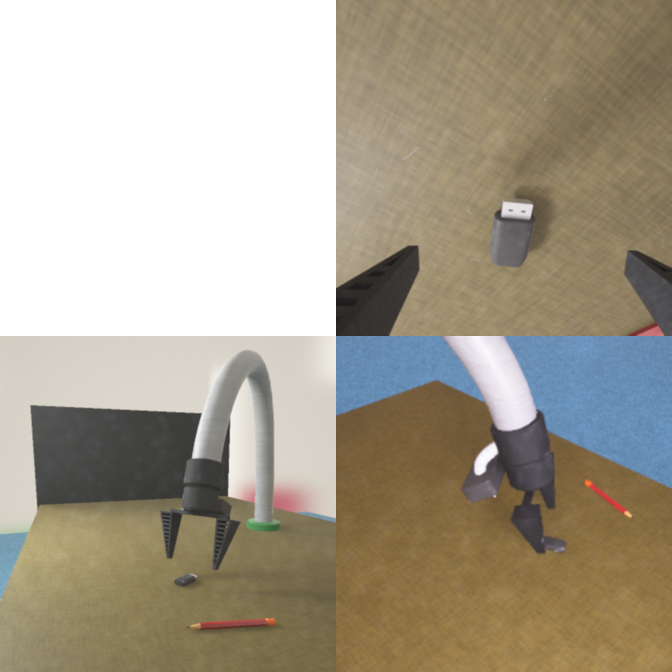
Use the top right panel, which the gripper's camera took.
Guess how far the plug at 511,232 is from the lens. Answer in a sentence.
Answer: The estimated depth of the plug at 511,232 from the camera is 11.3 centimeters.
How far left/right must the TCP travel to sit in line with the plug at 511,232? Answer in a sentence.
Answer: The left-right offset of the plug at 511,232 with respect to the end effector is 0.4 centimeters to the left.
